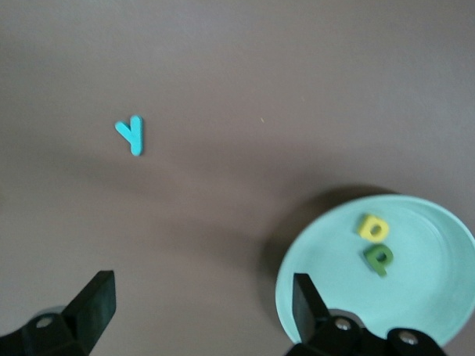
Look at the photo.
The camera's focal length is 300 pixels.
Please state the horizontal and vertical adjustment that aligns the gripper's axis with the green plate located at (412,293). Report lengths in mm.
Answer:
right 210, down 90
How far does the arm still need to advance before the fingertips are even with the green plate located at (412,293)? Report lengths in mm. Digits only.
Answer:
143
